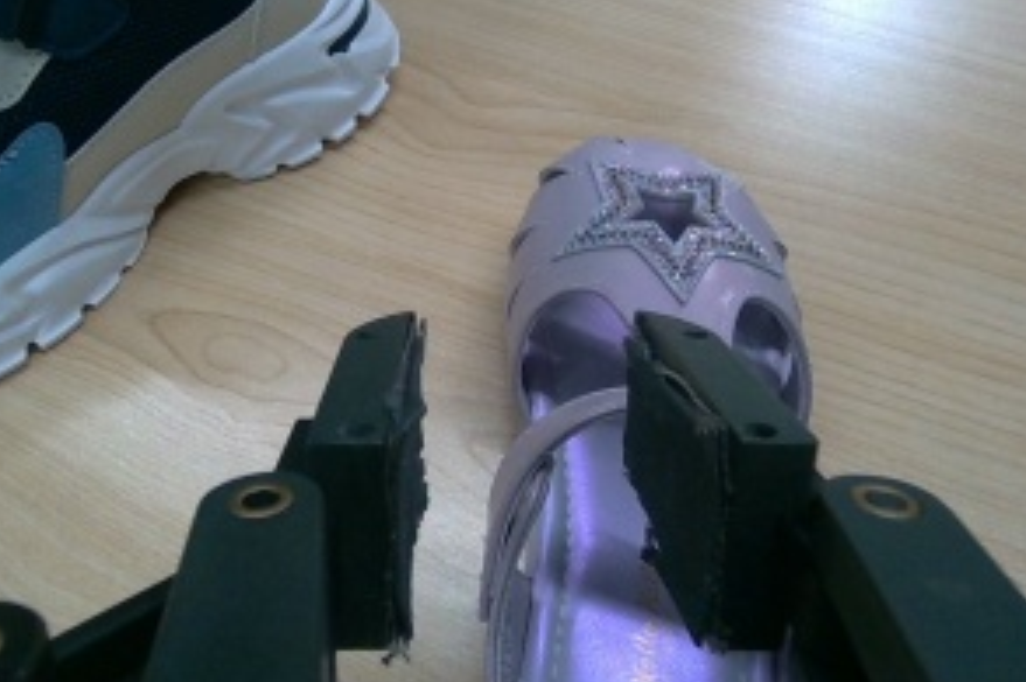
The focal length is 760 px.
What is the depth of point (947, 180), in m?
0.238
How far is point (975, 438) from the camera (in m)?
0.189
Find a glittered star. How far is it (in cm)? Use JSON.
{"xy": [660, 218], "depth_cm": 16.7}
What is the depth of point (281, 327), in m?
0.213
